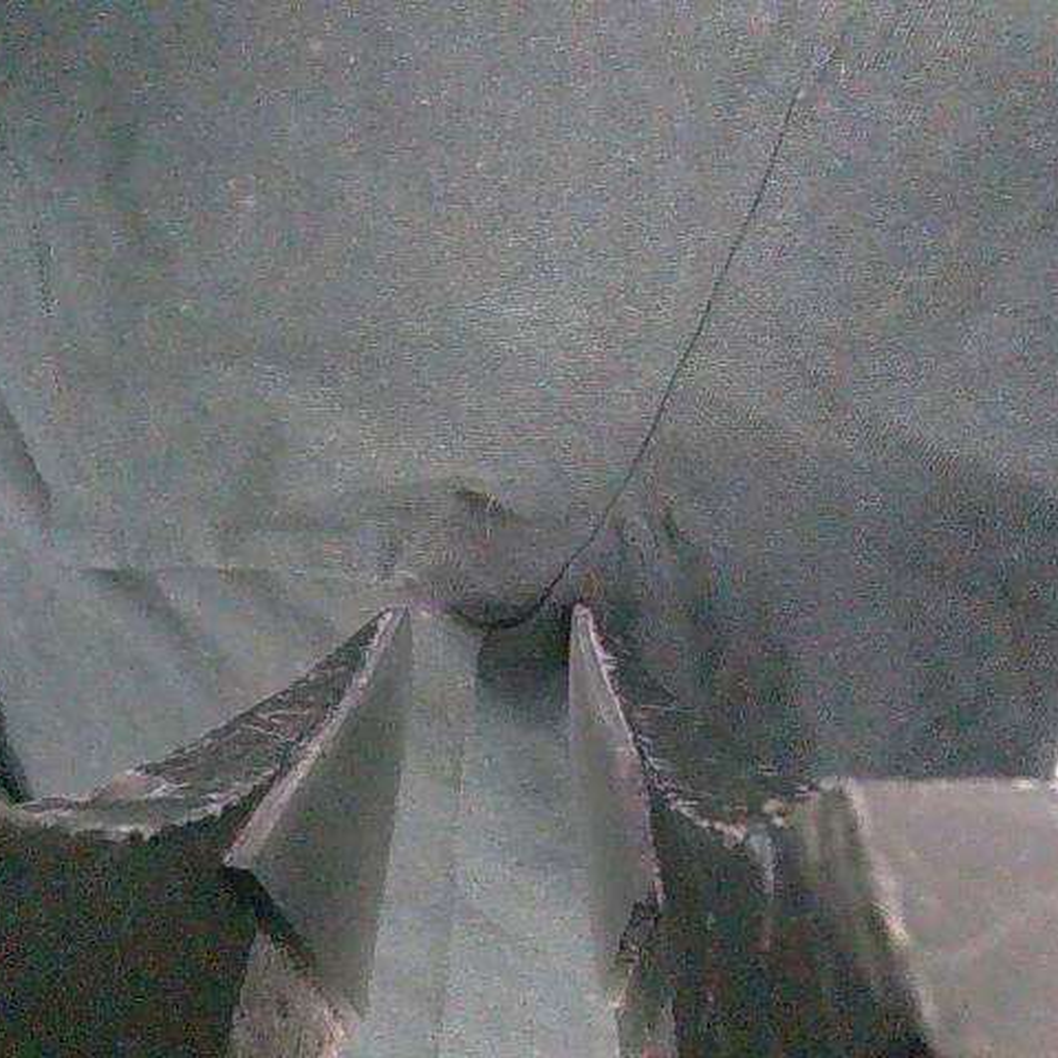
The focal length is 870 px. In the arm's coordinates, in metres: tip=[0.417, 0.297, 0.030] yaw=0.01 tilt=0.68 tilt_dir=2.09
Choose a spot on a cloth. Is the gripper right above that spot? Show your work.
Cloth: pixel (347, 265)
Going straight down, the gripper lands at: (512, 609)
Gap right in the image ≈ -0.030 m
Gap up in the image ≈ 0.060 m
Image right, in the arm's axes = (cos(yaw), sin(yaw)) = (cos(0.01), sin(0.01)) = (1.000, 0.010)
Image up, in the arm's axes = (-sin(yaw), cos(yaw)) = (-0.010, 1.000)
Move = gap right × image right + gap up × image up = -0.030 × (1.000, 0.010) + 0.060 × (-0.010, 1.000) = (-0.031, 0.060) m
Goal = tip + move = (0.417, 0.297) + (-0.031, 0.060) = (0.386, 0.357) m
Distance to move = √((-0.031)² + 0.060²) = 0.068 m
Lined up (within 0.02 m)? 0.068 ≥ 0.02, so no
